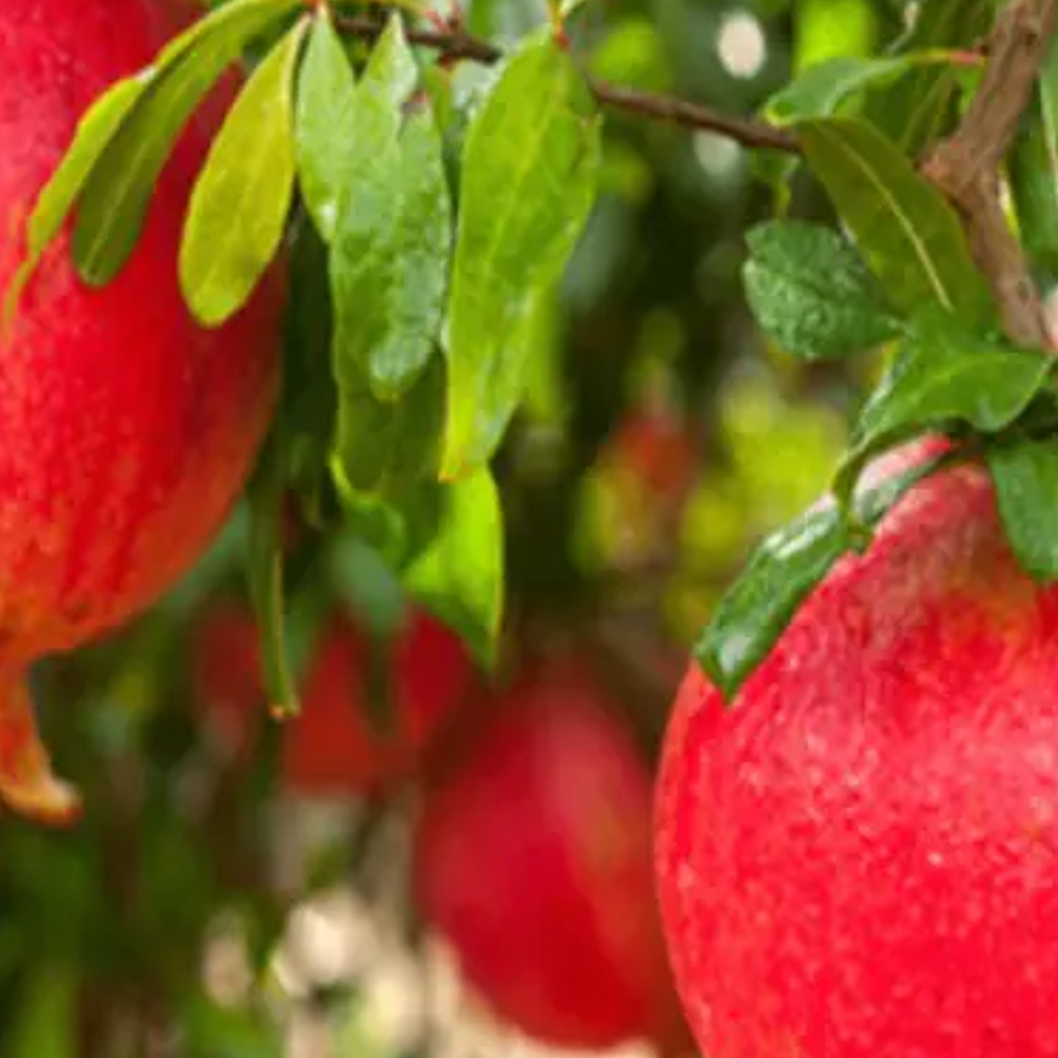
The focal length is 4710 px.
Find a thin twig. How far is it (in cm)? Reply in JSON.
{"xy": [598, 89], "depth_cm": 60.5}
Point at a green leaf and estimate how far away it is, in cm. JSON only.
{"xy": [513, 237], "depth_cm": 59.7}
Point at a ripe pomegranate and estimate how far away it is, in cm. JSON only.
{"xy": [550, 868], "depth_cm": 104.3}
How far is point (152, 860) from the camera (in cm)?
96.5
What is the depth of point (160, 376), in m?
0.642
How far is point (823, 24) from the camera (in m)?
0.835
